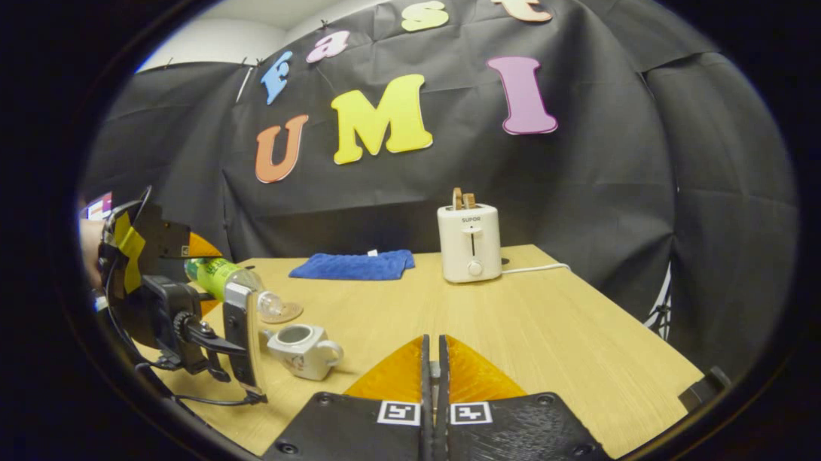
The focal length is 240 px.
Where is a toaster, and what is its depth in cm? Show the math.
Location: (469, 243)
Edge pixels: (439, 237), (500, 232)
Apparent span = sqrt((500 - 439)^2 + (237 - 232)^2) = 61 px
Real span ≈ 12.3 cm
Distance = focal length * real span / apparent span = 240 * 12.3 / 61 = 48.4 cm
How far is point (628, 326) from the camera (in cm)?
21.9
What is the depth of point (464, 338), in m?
0.287
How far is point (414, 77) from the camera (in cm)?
63.6
